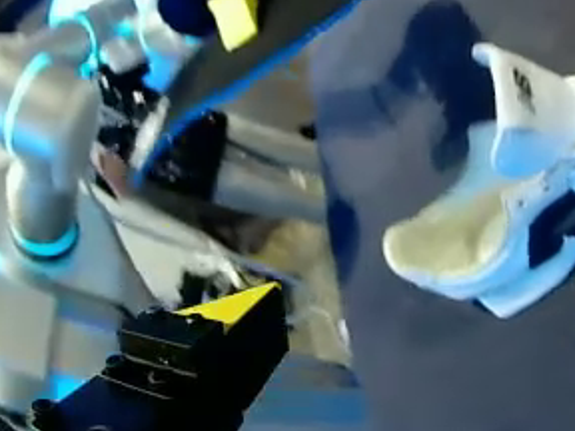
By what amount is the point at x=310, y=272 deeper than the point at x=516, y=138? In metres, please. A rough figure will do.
Approximately 2.2 m.
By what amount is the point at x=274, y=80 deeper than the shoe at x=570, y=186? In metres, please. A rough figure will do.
Approximately 2.0 m.
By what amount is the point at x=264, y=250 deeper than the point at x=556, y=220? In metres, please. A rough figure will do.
Approximately 2.9 m.
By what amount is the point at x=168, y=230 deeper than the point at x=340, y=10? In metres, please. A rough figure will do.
Approximately 2.9 m.
